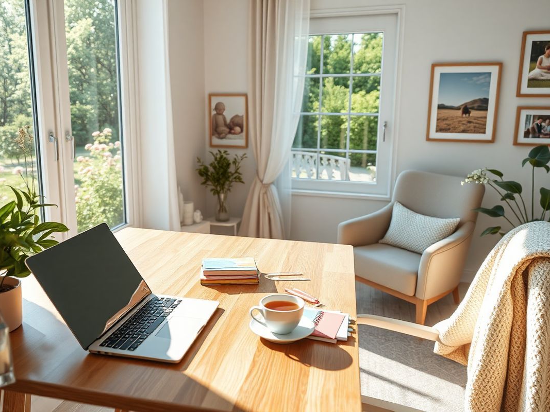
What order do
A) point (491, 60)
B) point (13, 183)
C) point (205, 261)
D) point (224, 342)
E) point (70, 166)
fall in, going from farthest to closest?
point (491, 60) → point (70, 166) → point (13, 183) → point (205, 261) → point (224, 342)

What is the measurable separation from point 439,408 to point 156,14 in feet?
9.41

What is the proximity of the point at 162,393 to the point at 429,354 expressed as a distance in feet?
6.71

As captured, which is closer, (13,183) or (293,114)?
(13,183)

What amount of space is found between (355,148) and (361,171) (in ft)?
0.66

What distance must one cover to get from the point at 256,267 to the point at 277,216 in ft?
7.79

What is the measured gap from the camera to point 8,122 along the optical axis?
2066mm

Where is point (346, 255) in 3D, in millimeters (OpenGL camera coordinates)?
(264, -183, -1687)

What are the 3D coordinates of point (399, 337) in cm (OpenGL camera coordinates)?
(74, -78, -273)

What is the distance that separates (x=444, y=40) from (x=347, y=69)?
74 centimetres

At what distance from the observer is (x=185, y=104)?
3631mm

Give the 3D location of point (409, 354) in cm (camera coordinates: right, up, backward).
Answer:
(74, -82, -254)

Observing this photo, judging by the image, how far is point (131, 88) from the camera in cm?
311

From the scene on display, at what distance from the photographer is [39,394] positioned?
890 mm

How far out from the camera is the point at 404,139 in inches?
141

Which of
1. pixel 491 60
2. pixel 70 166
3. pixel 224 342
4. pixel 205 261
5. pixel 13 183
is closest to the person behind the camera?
pixel 224 342

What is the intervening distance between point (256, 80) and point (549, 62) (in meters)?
2.11

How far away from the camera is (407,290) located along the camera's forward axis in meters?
2.78

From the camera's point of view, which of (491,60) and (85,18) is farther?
(491,60)

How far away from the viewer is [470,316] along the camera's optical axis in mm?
1430

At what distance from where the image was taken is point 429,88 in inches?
135

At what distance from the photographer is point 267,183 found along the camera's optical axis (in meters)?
3.81

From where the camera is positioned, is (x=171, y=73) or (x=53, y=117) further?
(x=171, y=73)
